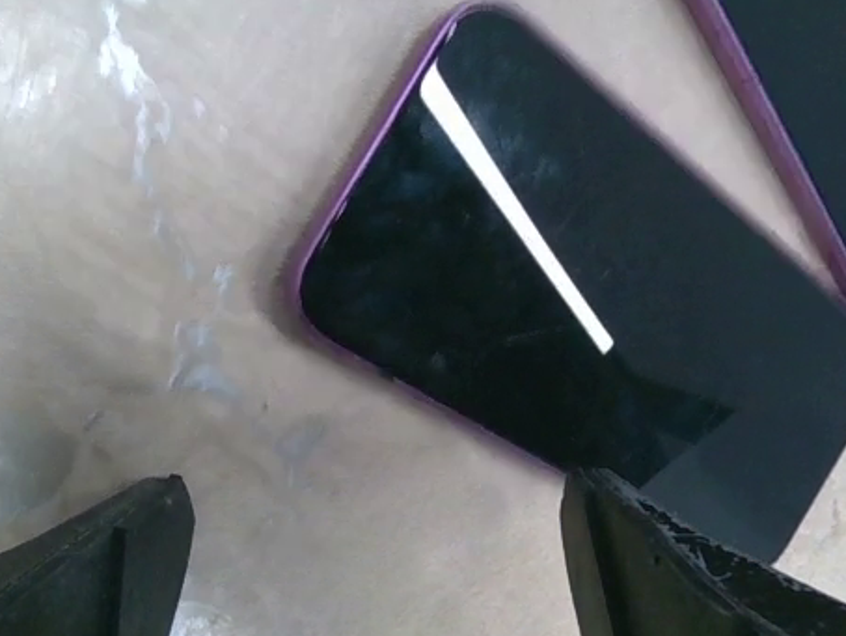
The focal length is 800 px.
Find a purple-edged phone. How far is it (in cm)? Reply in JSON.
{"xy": [586, 301], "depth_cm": 16.6}
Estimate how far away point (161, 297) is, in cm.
14.3
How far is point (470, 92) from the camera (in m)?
0.15
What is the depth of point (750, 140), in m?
0.18
